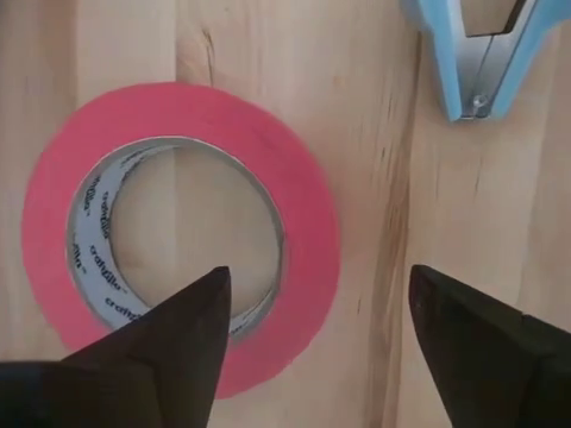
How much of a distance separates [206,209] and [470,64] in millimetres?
108

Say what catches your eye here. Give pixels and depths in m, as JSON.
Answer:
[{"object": "red tape", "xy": [181, 232], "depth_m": 0.161}, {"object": "small blue staple remover", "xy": [489, 49], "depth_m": 0.121}]

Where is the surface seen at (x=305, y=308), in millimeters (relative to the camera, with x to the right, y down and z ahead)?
(7, 33, 134)

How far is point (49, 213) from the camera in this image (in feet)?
0.457

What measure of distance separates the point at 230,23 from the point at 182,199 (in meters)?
0.070

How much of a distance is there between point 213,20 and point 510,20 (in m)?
0.102

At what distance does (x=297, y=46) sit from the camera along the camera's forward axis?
14.3cm

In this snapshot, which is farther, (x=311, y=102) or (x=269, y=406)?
(x=269, y=406)

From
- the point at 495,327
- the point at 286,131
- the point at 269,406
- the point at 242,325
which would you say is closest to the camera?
the point at 495,327

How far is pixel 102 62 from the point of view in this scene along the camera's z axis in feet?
0.505

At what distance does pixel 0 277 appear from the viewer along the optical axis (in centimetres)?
17.6

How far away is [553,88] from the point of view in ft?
0.443

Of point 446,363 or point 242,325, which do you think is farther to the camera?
point 242,325

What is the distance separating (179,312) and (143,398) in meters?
0.022

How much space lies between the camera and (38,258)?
14.2cm

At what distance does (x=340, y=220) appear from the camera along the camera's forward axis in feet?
0.498

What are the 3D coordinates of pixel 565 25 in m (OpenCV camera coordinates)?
(0.097, -0.065, 0.132)

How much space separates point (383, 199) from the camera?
0.487ft
